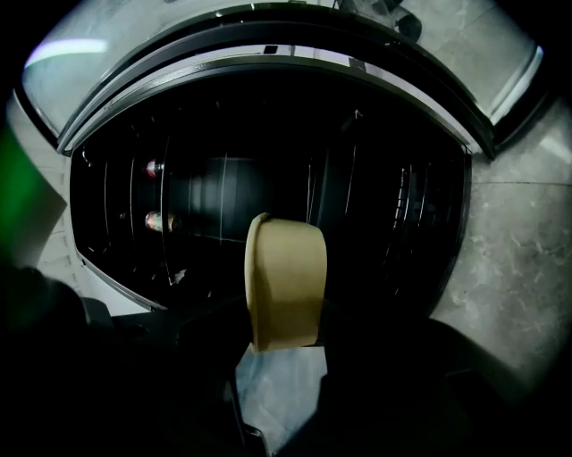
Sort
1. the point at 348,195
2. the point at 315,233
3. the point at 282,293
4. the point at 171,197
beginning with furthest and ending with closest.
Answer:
the point at 171,197
the point at 348,195
the point at 315,233
the point at 282,293

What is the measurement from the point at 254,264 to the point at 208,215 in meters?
0.441

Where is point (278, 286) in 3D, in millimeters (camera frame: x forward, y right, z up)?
(78, -6, -36)

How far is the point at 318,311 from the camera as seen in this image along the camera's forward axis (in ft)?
0.279

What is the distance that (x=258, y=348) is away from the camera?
0.075 m

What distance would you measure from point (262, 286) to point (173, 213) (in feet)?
1.759

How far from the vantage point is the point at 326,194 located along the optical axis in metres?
0.286

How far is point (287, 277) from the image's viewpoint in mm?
80

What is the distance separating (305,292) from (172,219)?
1.496 ft

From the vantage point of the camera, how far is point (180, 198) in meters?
0.407

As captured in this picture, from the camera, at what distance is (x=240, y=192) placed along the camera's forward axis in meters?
0.426

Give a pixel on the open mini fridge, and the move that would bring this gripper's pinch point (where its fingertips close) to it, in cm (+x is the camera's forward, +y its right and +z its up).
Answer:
(269, 153), offset (29.6, -5.2, 29.2)

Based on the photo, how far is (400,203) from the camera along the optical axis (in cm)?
27.8

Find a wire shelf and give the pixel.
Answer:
(393, 224)

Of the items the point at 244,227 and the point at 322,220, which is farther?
the point at 244,227

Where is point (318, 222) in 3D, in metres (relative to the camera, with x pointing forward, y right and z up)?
(0.312, 0.072, 0.010)

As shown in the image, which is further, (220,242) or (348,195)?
(220,242)

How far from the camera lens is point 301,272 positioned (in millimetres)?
82

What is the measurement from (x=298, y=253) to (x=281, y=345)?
72 millimetres
